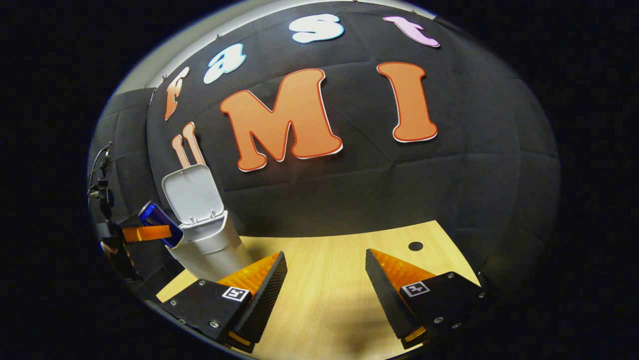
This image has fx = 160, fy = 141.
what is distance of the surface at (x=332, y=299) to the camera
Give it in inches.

~13.2 in

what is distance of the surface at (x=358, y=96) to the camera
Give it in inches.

~16.0 in

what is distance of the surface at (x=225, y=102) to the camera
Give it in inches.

~18.0 in

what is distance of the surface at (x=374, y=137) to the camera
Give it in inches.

~18.1 in

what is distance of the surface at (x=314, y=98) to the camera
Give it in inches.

~16.7 in

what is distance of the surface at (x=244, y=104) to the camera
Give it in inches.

~17.9 in

